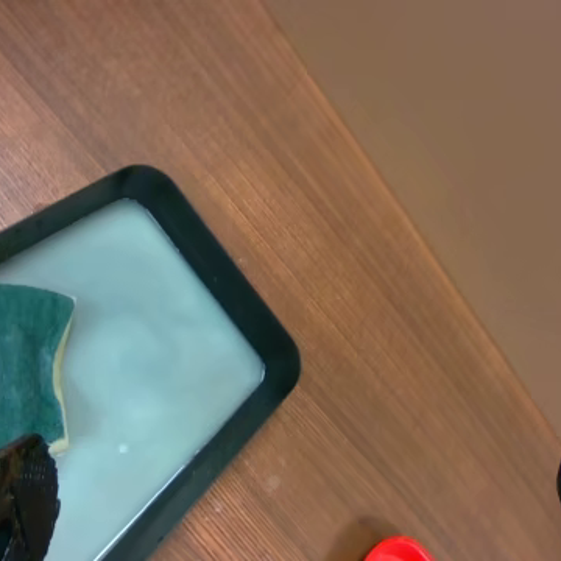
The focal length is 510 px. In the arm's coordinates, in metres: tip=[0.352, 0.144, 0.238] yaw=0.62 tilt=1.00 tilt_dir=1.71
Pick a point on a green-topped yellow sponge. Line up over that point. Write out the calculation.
Green-topped yellow sponge: pixel (17, 314)
Spot straight below the gripper: (44, 475)
Offset right in the image ~ -0.034 m
Offset up in the image ~ 0.081 m
Image right, in the arm's axes = (cos(yaw), sin(yaw)) = (cos(0.62), sin(0.62)) = (0.814, 0.581)
Image up, in the arm's axes = (-sin(yaw), cos(yaw)) = (-0.581, 0.814)
Move = offset right * image right + offset up * image up = -0.034 * (0.814, 0.581) + 0.081 * (-0.581, 0.814) = (-0.075, 0.046) m
Goal = tip + move = (0.352, 0.144) + (-0.075, 0.046) = (0.277, 0.190) m
Distance to move = sqrt((-0.075)**2 + 0.046**2) = 0.088 m
Lined up to begin with (within 0.02 m)? 0.088 >= 0.02, so no
